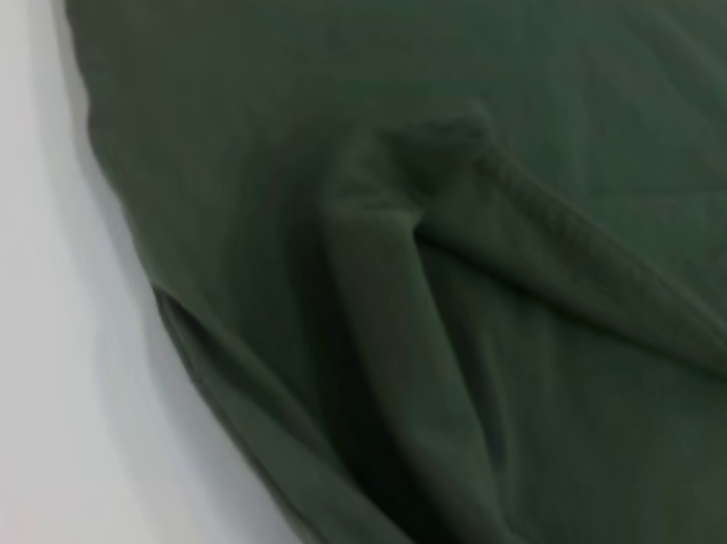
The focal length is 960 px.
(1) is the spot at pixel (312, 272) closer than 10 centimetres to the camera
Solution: No.
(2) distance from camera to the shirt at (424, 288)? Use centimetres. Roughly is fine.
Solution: 26 centimetres.
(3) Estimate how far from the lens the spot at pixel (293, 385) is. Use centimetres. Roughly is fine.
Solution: 23 centimetres.
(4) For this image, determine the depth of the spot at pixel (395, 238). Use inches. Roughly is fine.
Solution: 10 inches.
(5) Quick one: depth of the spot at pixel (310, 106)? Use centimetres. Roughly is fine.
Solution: 28 centimetres.
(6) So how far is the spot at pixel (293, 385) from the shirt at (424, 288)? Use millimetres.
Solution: 49 millimetres.
